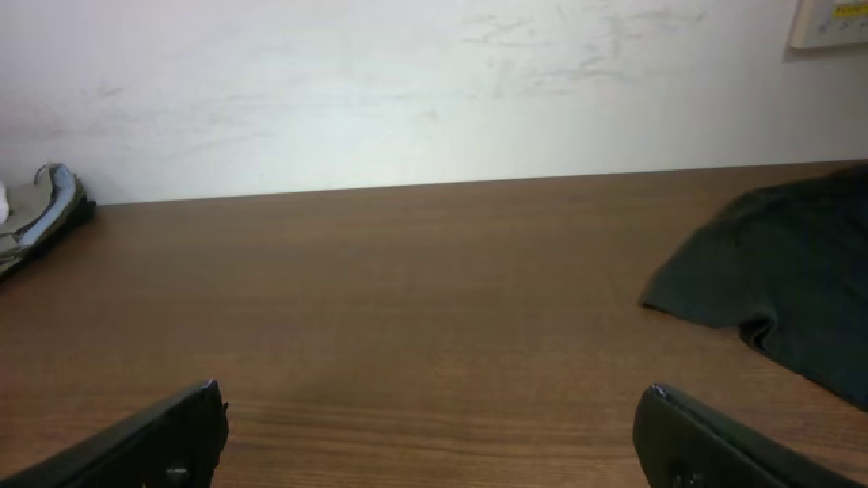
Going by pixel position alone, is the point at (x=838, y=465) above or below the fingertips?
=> The point at (x=838, y=465) appears below the fingertips in the photo.
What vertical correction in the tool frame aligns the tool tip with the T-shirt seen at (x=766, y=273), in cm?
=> For the arm to point straight at the T-shirt seen at (x=766, y=273), its up/down shift in the tool frame is 11.0 centimetres down.
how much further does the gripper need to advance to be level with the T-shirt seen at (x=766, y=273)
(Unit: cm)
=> The T-shirt seen at (x=766, y=273) is 26.3 centimetres ahead.
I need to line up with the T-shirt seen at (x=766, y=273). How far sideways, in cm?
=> Roughly 29.1 centimetres to the right for the T-shirt seen at (x=766, y=273).
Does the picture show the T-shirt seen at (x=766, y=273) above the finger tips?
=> Yes.
